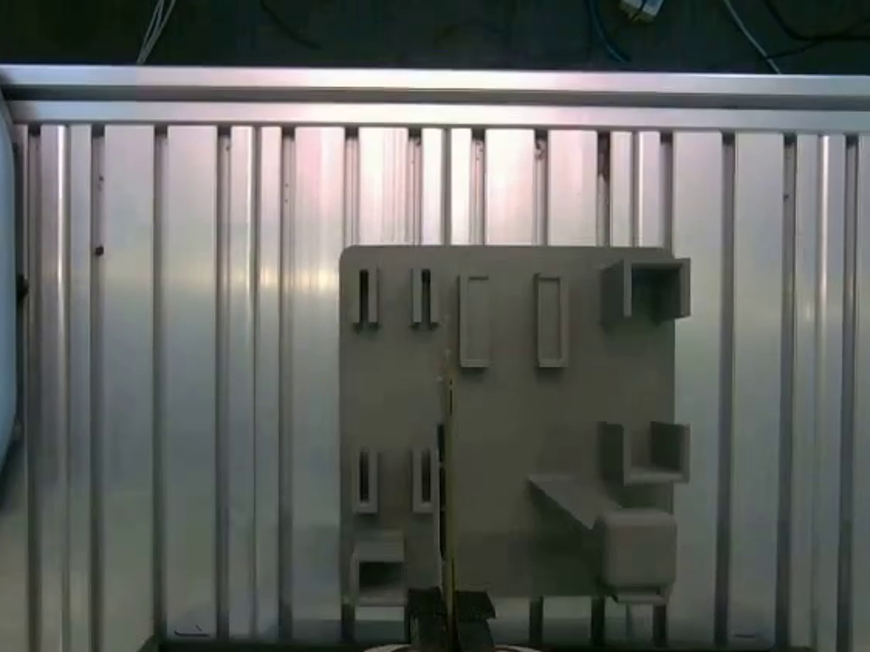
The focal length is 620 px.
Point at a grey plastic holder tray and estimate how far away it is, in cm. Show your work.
Pixel: (554, 336)
Edges: (515, 247), (515, 595)
Size in the image = 595 - 247 = 348 px
Physical size ≈ 21.5 cm
Depth = focal length * physical size / size in the image = 620 * 21.5 / 348 = 38.3 cm
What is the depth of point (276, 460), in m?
0.383
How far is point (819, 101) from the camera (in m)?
0.386
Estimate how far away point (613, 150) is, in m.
0.384
